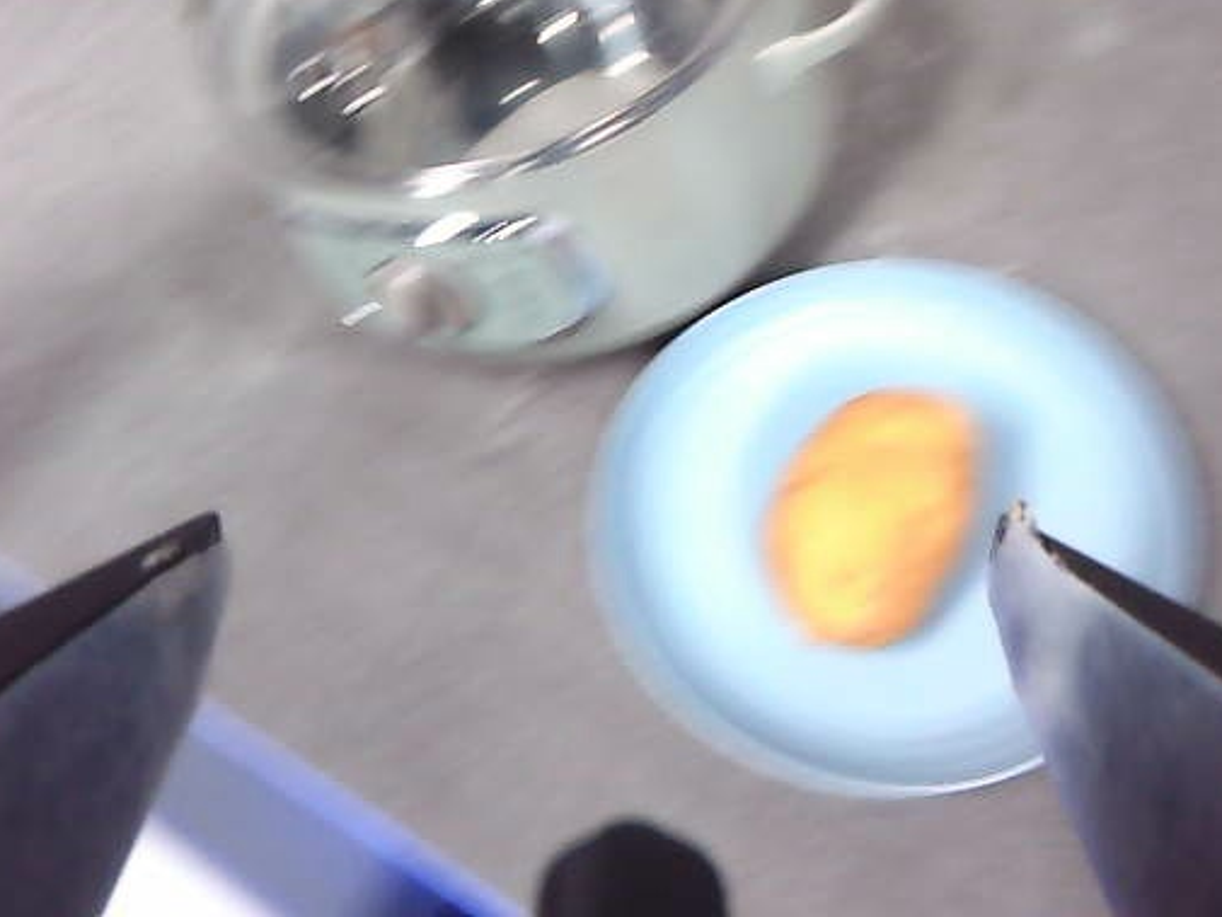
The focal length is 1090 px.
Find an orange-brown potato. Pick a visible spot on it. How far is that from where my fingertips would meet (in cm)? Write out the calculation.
Where the fingertips would meet: at (613, 543), depth ≈ 13.4 cm
Orange-brown potato: at (872, 504), depth ≈ 34.6 cm
Forward = object depth - fingertip depth = 34.6 - 13.4 = 21.2 cm
Right of the fingertips ≈ 8.2 cm
Down from the fingertips ≈ 2.9 cm
Distance = √(forward² + right² + down²) = √(21.2² + 8.2² + 2.9²) = 22.9 cm
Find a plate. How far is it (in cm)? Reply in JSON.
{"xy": [915, 717], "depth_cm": 36.3}
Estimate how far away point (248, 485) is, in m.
0.488
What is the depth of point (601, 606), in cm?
41.6
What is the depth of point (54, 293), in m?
0.585
